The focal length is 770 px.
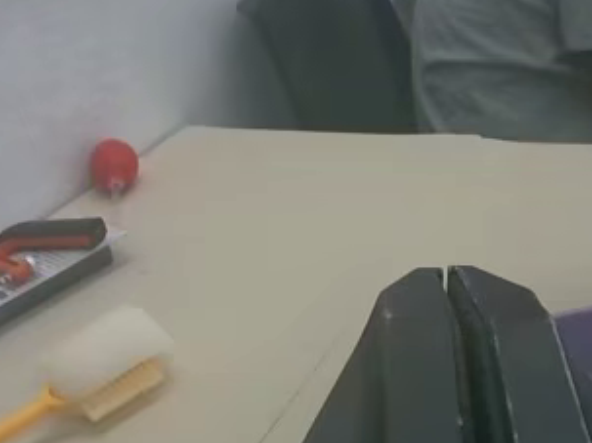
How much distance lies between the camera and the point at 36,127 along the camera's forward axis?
2.423ft

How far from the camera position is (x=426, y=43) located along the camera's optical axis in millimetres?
973

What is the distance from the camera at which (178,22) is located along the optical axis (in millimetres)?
867

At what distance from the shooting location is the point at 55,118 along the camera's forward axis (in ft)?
2.479

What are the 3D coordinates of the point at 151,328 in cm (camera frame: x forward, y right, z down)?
(50.8, -9.1, 7.0)

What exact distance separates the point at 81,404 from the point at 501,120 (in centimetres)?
63.4

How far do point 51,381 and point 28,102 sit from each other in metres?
0.341

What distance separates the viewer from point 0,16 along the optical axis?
28.05 inches

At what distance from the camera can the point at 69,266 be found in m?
0.668

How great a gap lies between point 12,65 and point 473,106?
515 millimetres

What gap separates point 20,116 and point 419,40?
0.499 m

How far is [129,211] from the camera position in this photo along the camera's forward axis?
0.805 meters

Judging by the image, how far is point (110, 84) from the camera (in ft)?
2.642

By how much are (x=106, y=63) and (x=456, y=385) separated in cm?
77.9

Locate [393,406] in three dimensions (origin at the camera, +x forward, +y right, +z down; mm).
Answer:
(65, 8, 16)

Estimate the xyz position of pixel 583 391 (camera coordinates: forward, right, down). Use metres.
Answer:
(0.066, 0.025, 0.015)

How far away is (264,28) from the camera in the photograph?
0.940 metres

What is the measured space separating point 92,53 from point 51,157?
0.372 ft
